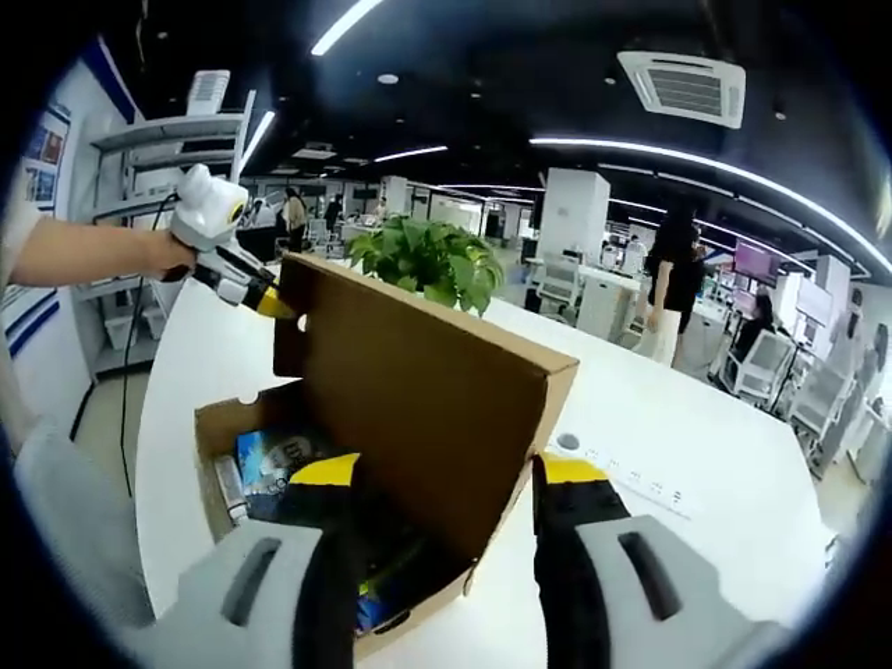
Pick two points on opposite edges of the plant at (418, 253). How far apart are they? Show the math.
Physical size ≈ 35.3 cm
Opposite edges: (367, 233), (499, 285)
Apparent size = √((499 - 367)² + (285 - 233)²) = 142 px
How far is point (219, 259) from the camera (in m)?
0.217
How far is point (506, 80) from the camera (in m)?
2.235
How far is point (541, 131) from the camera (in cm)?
334.7
